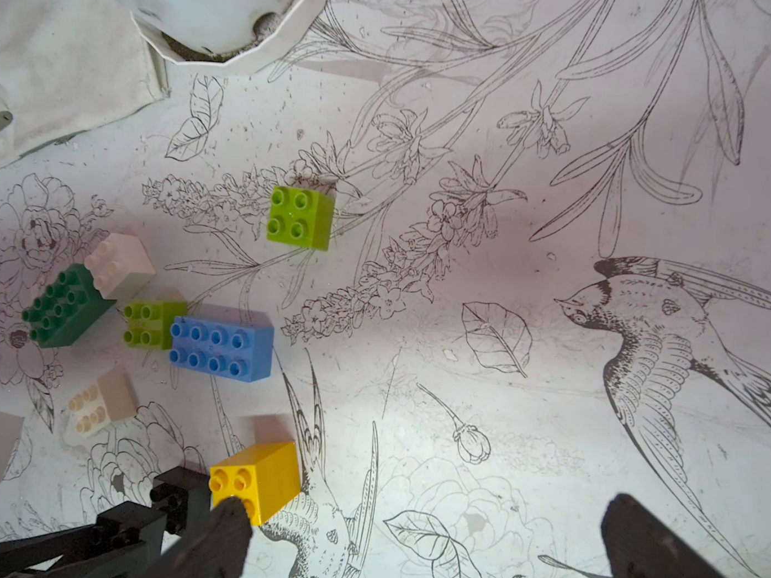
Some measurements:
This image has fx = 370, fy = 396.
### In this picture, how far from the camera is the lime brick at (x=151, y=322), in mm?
The lime brick at (x=151, y=322) sits about 253 millimeters away.

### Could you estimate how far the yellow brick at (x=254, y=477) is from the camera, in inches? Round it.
That's 8 inches.

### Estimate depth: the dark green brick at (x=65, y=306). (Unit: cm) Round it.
Looks like 27 centimeters.

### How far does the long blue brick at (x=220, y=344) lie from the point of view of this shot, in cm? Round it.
23 centimeters from the camera.

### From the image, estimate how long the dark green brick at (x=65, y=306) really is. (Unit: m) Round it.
Roughly 0.06 meters.

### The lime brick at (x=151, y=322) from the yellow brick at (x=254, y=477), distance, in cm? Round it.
They're about 13 centimeters apart.

